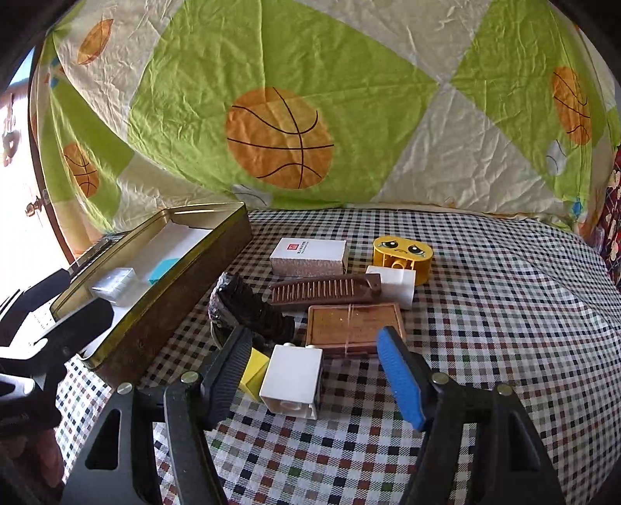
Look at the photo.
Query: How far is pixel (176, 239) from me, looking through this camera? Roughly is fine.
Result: 36cm
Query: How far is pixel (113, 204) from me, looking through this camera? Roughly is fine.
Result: 39cm
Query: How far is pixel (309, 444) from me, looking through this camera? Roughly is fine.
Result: 12cm
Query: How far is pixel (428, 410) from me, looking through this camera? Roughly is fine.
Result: 6cm
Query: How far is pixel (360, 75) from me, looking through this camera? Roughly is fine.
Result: 23cm
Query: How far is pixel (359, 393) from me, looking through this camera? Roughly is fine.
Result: 14cm
